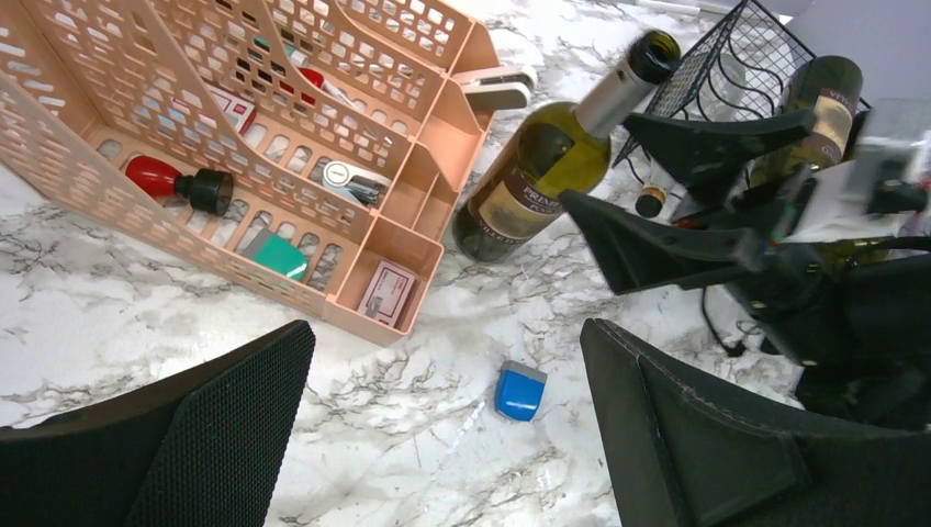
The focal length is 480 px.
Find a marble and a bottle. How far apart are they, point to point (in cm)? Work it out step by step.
Marble: pixel (405, 456), depth ≈ 43.5 cm
Bottle: pixel (553, 158), depth ≈ 33.1 cm
Offset in the image plane ≈ 27.5 cm
Depth offset = 43.5 - 33.1 = 10.4 cm
Total distance = √(offset in the image plane² + depth offset²) = √(27.5² + 10.4²) = 29.4 cm
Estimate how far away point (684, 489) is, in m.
0.084
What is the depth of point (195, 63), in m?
0.436
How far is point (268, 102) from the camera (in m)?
0.460
